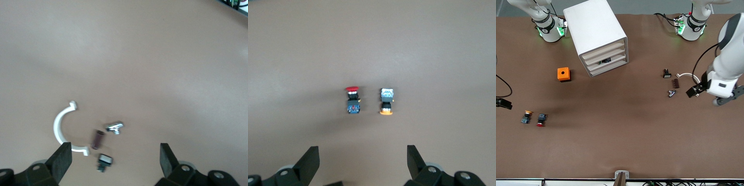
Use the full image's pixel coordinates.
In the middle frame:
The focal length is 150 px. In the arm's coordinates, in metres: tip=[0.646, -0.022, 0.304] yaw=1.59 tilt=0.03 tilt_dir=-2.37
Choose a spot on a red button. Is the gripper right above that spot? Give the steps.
Red button: pixel (352, 101)
Where the gripper would land: (370, 103)
Offset right in the picture ≈ -0.053 m
Offset up in the picture ≈ 0.010 m
Picture right, in the arm's axes = (cos(yaw), sin(yaw)) = (cos(1.59), sin(1.59)) = (-0.019, 1.000)
Picture up, in the arm's axes = (-sin(yaw), cos(yaw)) = (-1.000, -0.019)
Move = offset right × picture right + offset up × picture up = -0.053 × (-0.019, 1.000) + 0.010 × (-1.000, -0.019) = (-0.009, -0.053) m
Target = tip + move = (0.646, -0.022) + (-0.009, -0.053) = (0.637, -0.075) m
Length of the move = √((-0.009)² + (-0.053)²) = 0.054 m
Lined up (within 0.02 m)? 0.054 ≥ 0.02, so no
